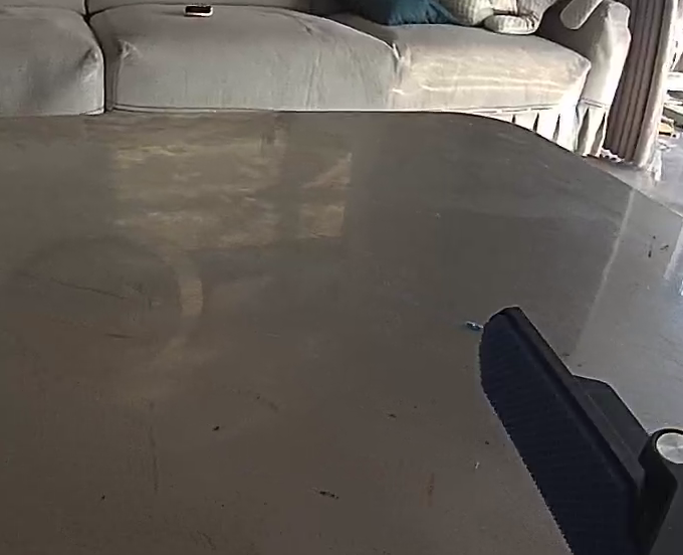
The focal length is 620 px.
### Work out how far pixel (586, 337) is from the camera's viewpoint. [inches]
17.1

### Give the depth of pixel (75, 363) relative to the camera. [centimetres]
33.9

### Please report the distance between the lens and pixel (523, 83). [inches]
67.7

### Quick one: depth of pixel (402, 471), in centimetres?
31.3

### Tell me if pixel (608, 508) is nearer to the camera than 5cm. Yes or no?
no

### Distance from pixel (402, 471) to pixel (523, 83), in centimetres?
163.5

